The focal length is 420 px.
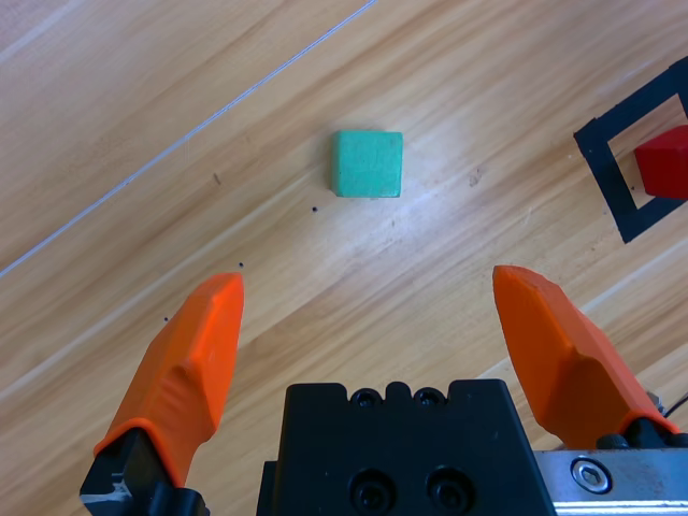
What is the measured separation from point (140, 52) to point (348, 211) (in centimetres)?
17.0

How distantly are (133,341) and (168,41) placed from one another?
0.211 meters

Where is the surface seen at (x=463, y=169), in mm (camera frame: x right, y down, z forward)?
(89, -68, 310)

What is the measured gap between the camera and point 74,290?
0.985 ft

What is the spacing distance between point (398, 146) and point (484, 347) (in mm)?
187

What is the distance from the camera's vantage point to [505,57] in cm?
29.3

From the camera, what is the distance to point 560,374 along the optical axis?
0.322ft

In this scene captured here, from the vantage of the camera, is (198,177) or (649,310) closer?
(198,177)

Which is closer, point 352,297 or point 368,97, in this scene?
point 368,97

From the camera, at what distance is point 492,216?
0.321 meters

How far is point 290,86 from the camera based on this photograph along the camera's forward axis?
0.926ft

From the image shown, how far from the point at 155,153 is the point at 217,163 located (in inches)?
1.63

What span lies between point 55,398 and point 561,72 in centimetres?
44.6

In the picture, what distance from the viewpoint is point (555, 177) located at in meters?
0.319

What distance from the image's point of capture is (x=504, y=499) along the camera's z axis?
0.060 metres

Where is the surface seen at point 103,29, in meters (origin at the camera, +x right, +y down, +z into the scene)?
(-0.150, -0.145, 0.262)

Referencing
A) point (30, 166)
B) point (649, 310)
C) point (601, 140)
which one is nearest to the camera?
point (30, 166)

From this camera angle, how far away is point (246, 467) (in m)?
0.352

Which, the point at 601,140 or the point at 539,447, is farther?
the point at 539,447

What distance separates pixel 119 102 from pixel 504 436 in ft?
0.977

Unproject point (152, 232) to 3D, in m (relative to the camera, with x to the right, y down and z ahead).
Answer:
(-0.134, -0.020, 0.296)

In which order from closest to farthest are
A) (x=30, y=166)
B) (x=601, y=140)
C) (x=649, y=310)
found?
1. (x=30, y=166)
2. (x=601, y=140)
3. (x=649, y=310)

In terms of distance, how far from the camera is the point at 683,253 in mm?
348
